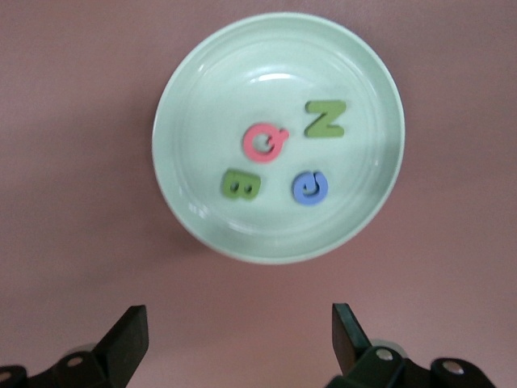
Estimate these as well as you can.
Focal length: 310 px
### Does the mint green plate at (202, 105) lie on the left-hand or right-hand side of the gripper?
left

### How far forward, along the gripper's axis, is the mint green plate at (202, 105) from the tips of the jaws (inches)? Number only.
3.8

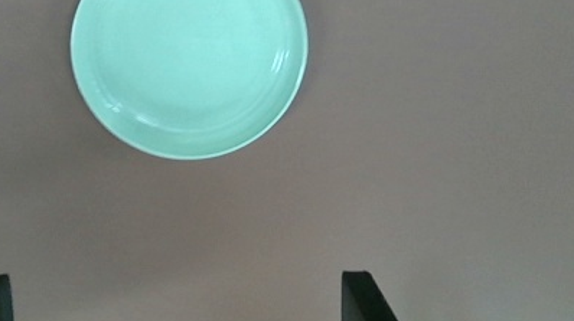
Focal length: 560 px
### How far forward, along the gripper's axis, is the mint plate at (189, 43) from the tips of the jaws (inches)? Number only.
13.1

